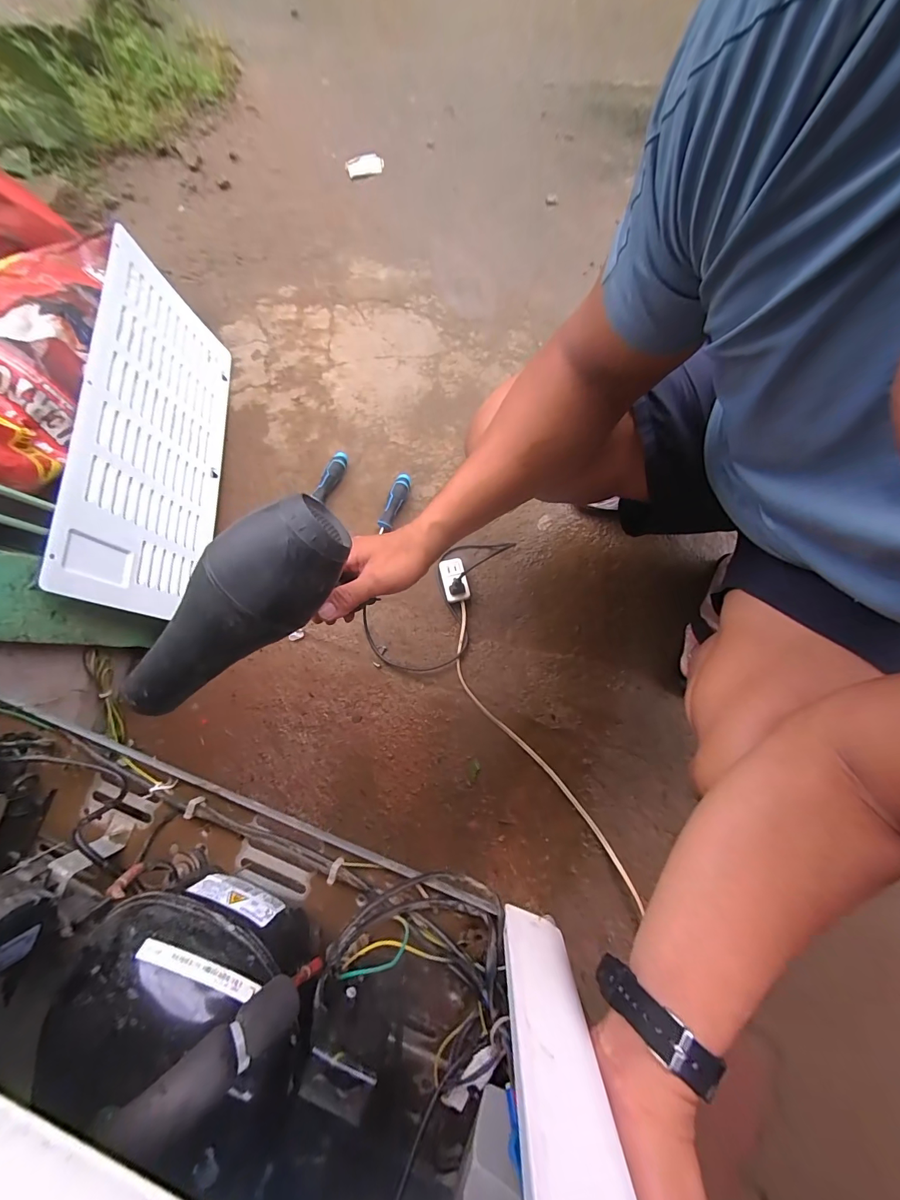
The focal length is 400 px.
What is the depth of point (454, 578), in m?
0.731
